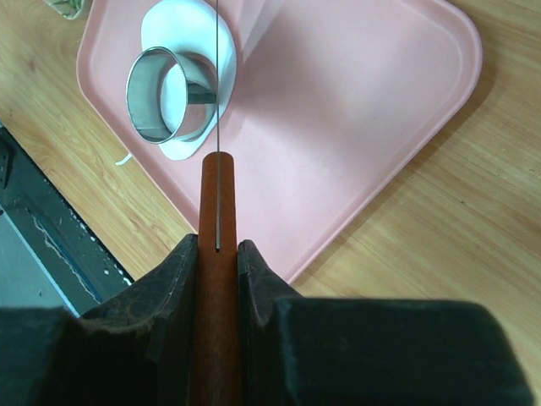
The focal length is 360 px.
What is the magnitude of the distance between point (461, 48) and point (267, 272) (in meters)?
0.167

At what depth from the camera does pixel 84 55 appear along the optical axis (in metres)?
0.350

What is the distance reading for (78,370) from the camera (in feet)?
0.115

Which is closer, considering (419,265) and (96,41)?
(419,265)

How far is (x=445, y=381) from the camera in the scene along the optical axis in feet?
0.103

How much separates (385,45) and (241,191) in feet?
0.456

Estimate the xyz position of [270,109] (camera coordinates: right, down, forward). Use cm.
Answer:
(0.0, -6.6, 25.8)

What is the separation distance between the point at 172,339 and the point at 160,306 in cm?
1.2

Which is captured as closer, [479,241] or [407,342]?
[407,342]

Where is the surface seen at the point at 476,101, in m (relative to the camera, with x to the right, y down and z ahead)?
(0.106, -0.053, 0.198)

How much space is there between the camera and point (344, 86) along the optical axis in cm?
22.9

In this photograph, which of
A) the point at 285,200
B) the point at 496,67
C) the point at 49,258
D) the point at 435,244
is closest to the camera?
the point at 496,67

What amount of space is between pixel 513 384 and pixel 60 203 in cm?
49.6

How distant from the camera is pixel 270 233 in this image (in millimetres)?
276

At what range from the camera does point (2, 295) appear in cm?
58.6

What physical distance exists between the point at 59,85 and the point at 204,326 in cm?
41.1

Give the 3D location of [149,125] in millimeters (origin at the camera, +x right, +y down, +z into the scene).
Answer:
(-102, -65, 295)

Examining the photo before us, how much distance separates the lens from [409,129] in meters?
0.215

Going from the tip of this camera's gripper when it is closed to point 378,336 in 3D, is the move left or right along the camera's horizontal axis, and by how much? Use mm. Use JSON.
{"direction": "right", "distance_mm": 30}

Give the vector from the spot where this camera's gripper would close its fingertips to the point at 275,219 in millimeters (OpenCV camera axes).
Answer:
(24, -5, 123)

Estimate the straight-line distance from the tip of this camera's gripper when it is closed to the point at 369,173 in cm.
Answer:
12.1

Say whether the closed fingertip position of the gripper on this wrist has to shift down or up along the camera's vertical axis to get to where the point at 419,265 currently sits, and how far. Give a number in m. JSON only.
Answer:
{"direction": "down", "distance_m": 0.020}

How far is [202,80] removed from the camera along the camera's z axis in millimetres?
263

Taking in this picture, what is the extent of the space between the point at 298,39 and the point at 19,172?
44.9cm

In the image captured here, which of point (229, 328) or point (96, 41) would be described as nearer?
point (229, 328)

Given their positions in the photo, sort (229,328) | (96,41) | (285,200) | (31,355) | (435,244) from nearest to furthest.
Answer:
1. (31,355)
2. (229,328)
3. (435,244)
4. (285,200)
5. (96,41)

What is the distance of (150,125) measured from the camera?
0.296 m
